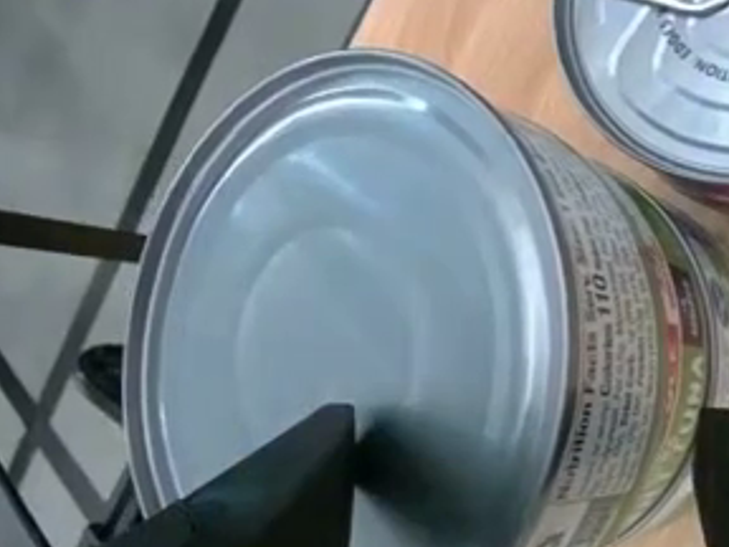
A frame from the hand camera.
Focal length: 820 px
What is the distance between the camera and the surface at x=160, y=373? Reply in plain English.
From the viewpoint of this photo, the surface at x=160, y=373 is 146mm away.
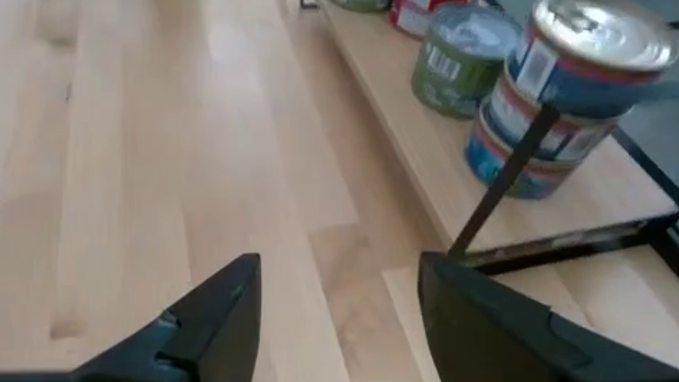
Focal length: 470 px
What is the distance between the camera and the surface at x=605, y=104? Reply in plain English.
From the viewpoint of this photo, the surface at x=605, y=104 is 289mm away.
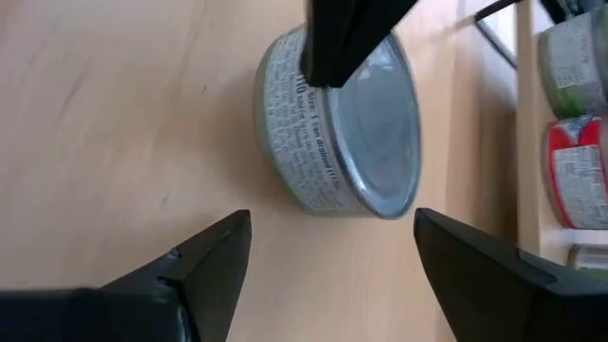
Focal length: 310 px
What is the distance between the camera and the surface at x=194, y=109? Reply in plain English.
From the viewpoint of this photo, the surface at x=194, y=109 is 121mm away.
